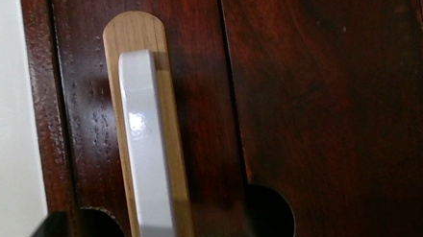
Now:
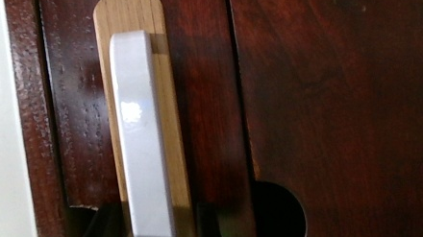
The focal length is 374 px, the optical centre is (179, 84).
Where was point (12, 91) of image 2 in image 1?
[30, 103]
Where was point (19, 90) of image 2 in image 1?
[36, 103]
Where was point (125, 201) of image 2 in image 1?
[131, 202]
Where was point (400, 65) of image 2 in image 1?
[377, 80]
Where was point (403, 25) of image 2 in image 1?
[379, 44]
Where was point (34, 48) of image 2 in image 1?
[49, 65]
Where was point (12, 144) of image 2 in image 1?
[28, 151]
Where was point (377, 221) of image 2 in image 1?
[359, 221]
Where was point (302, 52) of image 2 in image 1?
[289, 68]
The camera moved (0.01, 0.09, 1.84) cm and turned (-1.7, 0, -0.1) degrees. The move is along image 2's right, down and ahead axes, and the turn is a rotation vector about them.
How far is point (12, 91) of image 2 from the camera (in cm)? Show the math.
In image 1: (30, 103)
Lens distortion: small
Corrected for the turn = (30, 103) rotated by (1.7, 0, 0.1) degrees = (30, 92)
Parallax in x = 30 - 12 = 18 px
Pixels from centre = 30 - 179 = -149 px
Depth = (focal length × move right - pixels from centre × move ahead) / parallax = (374 × 0.01 - (-149) × 1.84) / 18 = (3.74 - (-274.16)) / 18 = 277.9 / 18 = 15.4 cm
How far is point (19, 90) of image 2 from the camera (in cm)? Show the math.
In image 1: (36, 103)
Lens distortion: small
Corrected for the turn = (36, 103) rotated by (1.7, 0, 0.1) degrees = (36, 92)
Parallax in x = 36 - 19 = 17 px
Pixels from centre = 36 - 179 = -143 px
Depth = (focal length × move right - pixels from centre × move ahead) / parallax = (374 × 0.01 - (-143) × 1.84) / 17 = (3.74 - (-263.12)) / 17 = 266.86 / 17 = 15.7 cm
